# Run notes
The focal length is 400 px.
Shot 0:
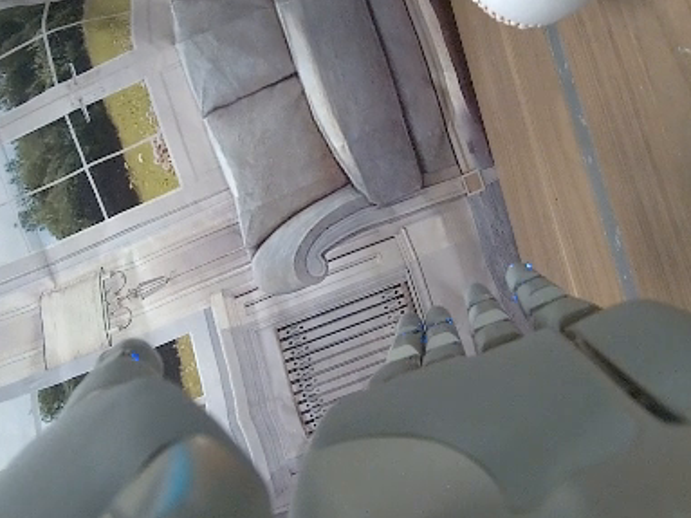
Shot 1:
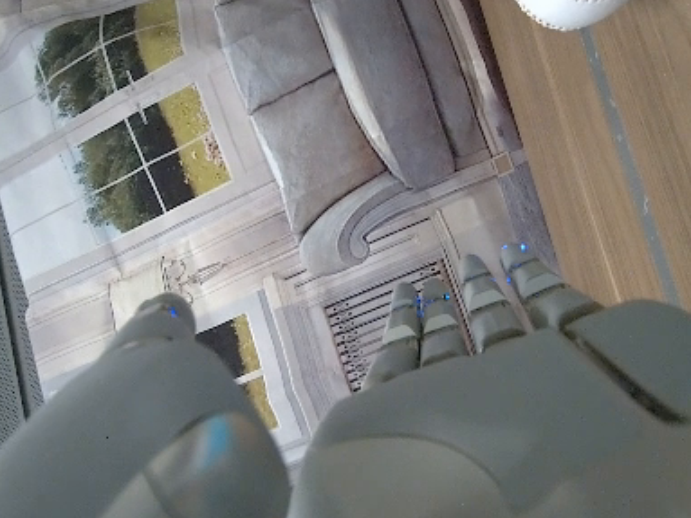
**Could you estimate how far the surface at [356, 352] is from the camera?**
Around 56.1 cm.

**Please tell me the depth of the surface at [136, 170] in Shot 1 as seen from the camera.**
Around 66.4 cm.

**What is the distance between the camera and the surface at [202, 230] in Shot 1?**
Around 64.9 cm.

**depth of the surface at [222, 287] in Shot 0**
Around 55.9 cm.

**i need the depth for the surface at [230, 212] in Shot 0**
Around 57.6 cm.

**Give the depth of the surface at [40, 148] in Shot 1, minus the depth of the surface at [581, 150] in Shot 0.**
44.8 cm.

